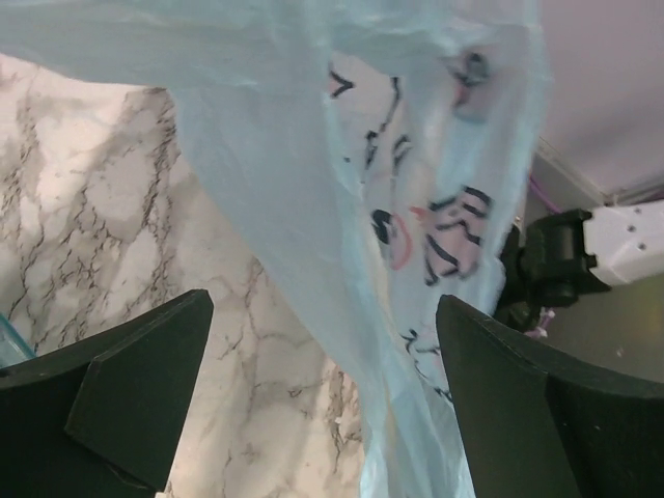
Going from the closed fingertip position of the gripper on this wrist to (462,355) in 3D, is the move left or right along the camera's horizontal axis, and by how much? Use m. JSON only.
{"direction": "right", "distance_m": 0.042}

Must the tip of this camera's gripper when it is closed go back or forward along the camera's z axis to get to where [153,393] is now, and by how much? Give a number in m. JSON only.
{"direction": "back", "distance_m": 0.045}

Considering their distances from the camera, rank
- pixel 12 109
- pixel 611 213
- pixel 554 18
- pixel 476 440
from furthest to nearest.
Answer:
pixel 554 18, pixel 611 213, pixel 12 109, pixel 476 440

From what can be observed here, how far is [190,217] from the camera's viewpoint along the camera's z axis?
1.169 ft

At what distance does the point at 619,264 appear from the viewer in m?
0.354

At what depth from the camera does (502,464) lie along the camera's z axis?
8.5cm

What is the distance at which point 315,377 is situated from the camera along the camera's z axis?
0.375 meters

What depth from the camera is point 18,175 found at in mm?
301

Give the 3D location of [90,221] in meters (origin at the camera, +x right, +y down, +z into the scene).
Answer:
(-0.192, -0.026, 0.317)

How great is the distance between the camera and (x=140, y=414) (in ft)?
0.319

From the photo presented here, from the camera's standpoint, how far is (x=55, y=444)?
6.9cm

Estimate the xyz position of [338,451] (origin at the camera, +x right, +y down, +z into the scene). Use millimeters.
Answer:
(3, 180, 368)

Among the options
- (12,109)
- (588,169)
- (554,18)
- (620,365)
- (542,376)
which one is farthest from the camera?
(588,169)

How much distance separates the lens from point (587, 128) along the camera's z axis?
61.7 cm

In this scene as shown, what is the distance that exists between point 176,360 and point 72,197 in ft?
0.866

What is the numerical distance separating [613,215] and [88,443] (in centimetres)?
42.8

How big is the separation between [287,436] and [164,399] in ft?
0.874

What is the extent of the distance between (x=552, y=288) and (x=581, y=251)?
45 millimetres

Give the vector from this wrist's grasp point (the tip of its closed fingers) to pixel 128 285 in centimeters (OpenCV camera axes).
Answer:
(-15.7, 0.6, 16.9)

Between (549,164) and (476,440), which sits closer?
(476,440)

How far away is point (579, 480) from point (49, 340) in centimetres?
32.9

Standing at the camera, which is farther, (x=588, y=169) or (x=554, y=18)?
(x=588, y=169)

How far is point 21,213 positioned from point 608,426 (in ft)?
1.199

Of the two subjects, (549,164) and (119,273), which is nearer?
(119,273)

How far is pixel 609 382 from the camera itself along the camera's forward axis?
0.071 meters

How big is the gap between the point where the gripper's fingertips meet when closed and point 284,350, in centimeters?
23.2

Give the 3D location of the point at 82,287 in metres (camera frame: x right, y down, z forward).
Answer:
(-0.190, 0.026, 0.303)
